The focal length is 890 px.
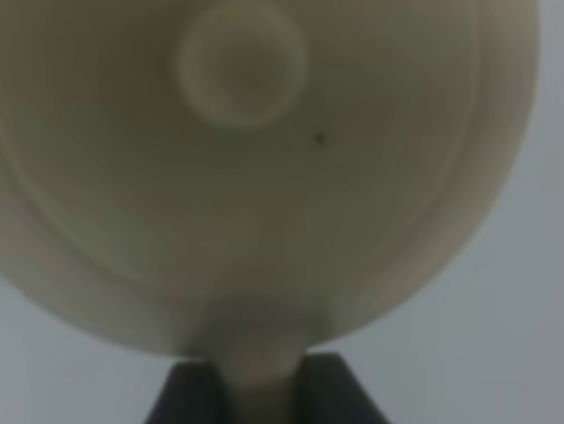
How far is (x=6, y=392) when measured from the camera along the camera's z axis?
15.31 inches

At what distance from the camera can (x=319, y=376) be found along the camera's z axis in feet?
0.36

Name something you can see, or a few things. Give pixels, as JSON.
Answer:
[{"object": "teapot", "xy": [235, 69]}]

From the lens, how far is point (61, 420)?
0.38 m

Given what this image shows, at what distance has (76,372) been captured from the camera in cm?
38.1

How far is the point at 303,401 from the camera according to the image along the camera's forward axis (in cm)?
10.7
